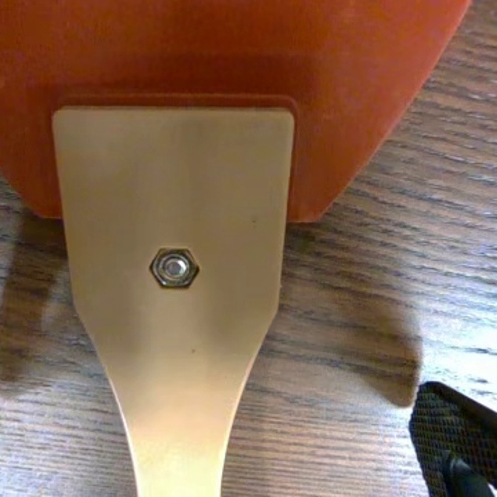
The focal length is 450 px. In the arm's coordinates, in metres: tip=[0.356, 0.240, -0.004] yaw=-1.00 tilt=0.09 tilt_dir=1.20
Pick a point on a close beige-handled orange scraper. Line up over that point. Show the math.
Close beige-handled orange scraper: at (178, 119)
Where the gripper would land: (198, 407)
Gap right in the image ≈ -0.002 m
Gap up in the image ≈ 0.060 m
Image right, in the arm's axes = (cos(yaw), sin(yaw)) = (cos(-1.00), sin(-1.00)) = (0.540, -0.841)
Image up, in the arm's axes = (-sin(yaw), cos(yaw)) = (0.841, 0.540)
Move = gap right × image right + gap up × image up = -0.002 × (0.540, -0.841) + 0.060 × (0.841, 0.540) = (0.049, 0.034) m
Goal = tip + move = (0.356, 0.240) + (0.049, 0.034) = (0.405, 0.274) m
Length of the move = √(0.049² + 0.034²) = 0.060 m
Lined up before moving (within 0.02 m)? 0.060 ≥ 0.02, so no
